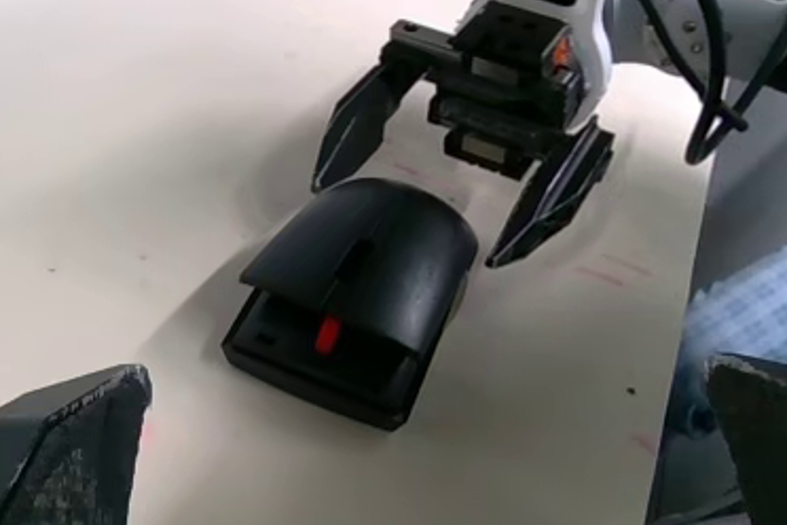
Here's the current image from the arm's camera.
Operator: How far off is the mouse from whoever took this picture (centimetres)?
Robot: Approximately 24.2 centimeters
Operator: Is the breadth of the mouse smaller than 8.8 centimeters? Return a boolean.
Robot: True
